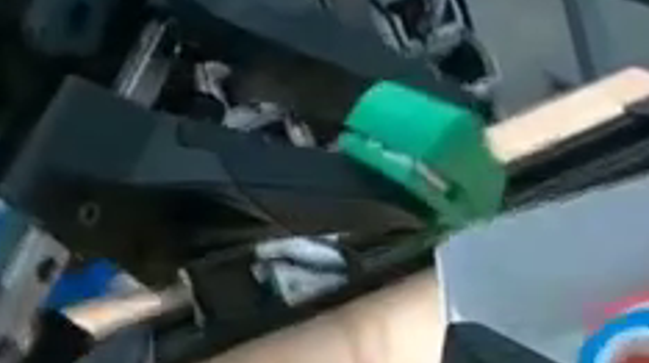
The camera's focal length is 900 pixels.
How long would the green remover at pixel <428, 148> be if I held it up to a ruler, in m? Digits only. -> 0.032
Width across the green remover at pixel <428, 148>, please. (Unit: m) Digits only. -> 0.018
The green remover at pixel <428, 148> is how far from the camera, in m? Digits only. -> 0.154
